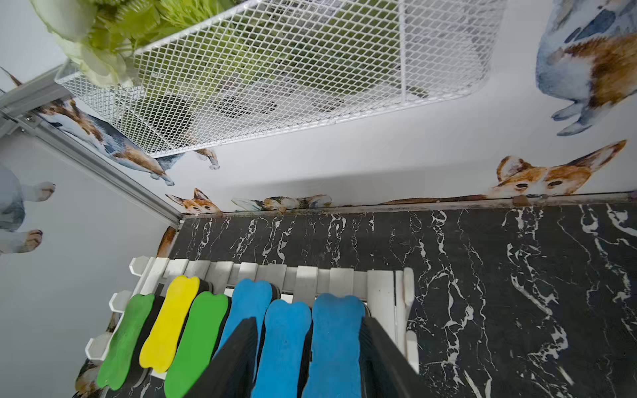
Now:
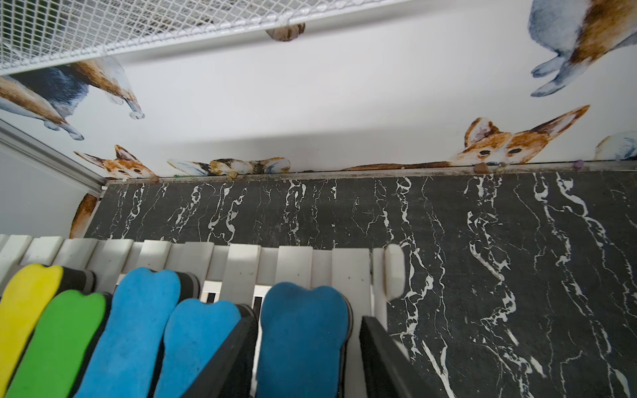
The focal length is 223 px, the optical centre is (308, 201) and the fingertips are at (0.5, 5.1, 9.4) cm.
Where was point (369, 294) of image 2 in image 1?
[392, 303]
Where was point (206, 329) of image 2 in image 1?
[289, 318]
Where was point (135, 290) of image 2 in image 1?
[246, 292]
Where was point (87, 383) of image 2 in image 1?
[222, 345]
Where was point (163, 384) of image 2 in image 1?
[266, 348]
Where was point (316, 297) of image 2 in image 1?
[345, 302]
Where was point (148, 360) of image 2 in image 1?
[256, 334]
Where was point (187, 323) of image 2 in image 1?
[278, 314]
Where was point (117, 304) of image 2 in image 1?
[235, 301]
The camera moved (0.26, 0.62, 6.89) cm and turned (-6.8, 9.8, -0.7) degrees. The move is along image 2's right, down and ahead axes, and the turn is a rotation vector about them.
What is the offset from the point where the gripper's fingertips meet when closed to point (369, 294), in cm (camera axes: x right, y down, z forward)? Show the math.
Match in image 1: (392, 303)
Lens distortion: small, but non-square pixels can throw off triangulation
Depth ≈ 11.1 cm
Right of the camera ≈ 3.0 cm
Down from the camera ≈ 4.3 cm
Offset = (right, down, depth) − fingertips = (3.0, 4.3, 11.1) − (0.5, 5.1, 9.4) = (2.5, -0.8, 1.7) cm
Would closing now pinch that exact spot? no
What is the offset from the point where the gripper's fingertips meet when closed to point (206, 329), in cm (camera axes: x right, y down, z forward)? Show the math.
Match in image 1: (289, 318)
Lens distortion: small
Corrected for the turn = (289, 318) rotated by (6.8, -9.8, 0.7) degrees = (250, 288)
Shift in x = 250 − 206 = 44 px
Pixels from centre = 250 − 308 = -58 px
Depth = (focal length × move right − pixels from centre × move ahead) ÷ shift = (223 × 0.26 − (-58) × 6.89) ÷ 44 = (57.98 − (-399.62)) ÷ 44 = 457.6 ÷ 44 = 10.4 cm
Right of the camera ≈ -4.8 cm
Down from the camera ≈ 5.5 cm
Offset = (right, down, depth) − fingertips = (-4.8, 5.5, 10.4) − (0.5, 5.1, 9.4) = (-5.3, 0.4, 1.0) cm
Would closing now pinch that exact spot? no
